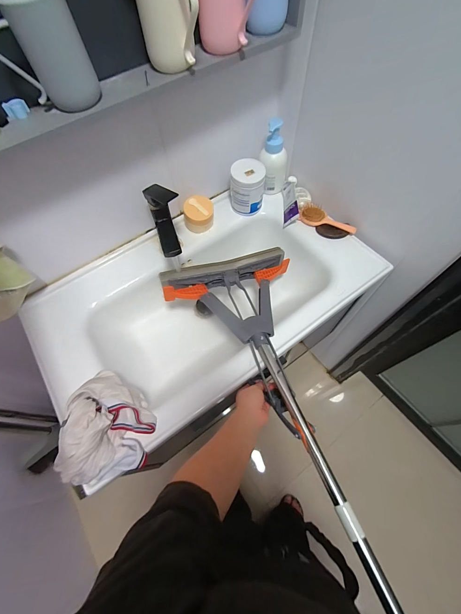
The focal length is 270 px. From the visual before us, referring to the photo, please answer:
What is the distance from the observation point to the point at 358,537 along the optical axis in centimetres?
40.3

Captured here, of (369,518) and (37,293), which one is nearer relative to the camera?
(37,293)

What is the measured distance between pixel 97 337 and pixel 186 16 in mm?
615

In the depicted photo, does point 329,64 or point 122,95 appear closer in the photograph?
point 122,95

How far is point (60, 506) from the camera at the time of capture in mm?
1130

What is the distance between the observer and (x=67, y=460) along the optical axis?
446 millimetres

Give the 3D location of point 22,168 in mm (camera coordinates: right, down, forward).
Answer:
(-356, -238, 446)

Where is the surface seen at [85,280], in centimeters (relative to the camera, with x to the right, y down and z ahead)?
(-37.1, -6.8, 68.0)

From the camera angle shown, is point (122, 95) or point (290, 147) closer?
point (122, 95)

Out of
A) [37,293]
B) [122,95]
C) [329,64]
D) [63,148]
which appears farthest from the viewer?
[37,293]

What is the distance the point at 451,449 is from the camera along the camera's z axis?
119.3 cm

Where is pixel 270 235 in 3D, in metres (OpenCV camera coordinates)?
(0.114, -0.212, 0.791)

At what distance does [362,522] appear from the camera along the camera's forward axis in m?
1.230

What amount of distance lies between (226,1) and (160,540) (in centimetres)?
72.4

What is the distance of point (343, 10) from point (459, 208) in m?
0.428

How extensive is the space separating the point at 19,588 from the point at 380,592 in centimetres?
127.9

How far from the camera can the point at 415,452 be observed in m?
1.251

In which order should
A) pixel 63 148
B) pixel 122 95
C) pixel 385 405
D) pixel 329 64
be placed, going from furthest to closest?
pixel 385 405 > pixel 329 64 > pixel 63 148 > pixel 122 95

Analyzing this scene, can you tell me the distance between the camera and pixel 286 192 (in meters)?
0.798

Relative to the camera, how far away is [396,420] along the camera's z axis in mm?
1296

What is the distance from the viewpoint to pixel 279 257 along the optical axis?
73.6 centimetres

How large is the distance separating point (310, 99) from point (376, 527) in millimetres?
1606

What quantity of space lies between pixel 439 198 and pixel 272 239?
1.253ft
